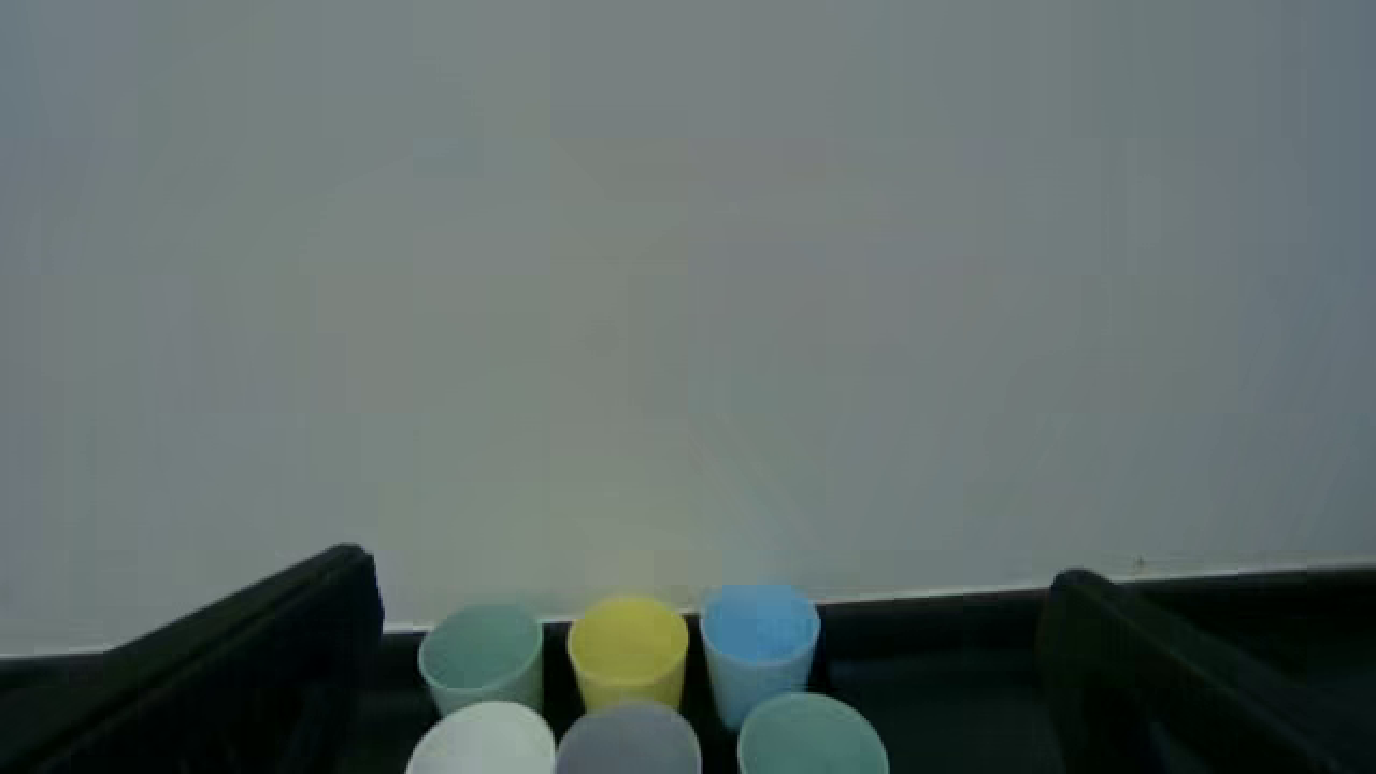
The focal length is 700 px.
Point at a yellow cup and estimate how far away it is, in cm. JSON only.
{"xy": [628, 637], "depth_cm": 44.4}
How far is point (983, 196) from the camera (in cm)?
39.7
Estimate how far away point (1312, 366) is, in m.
0.454
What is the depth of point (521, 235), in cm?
39.0
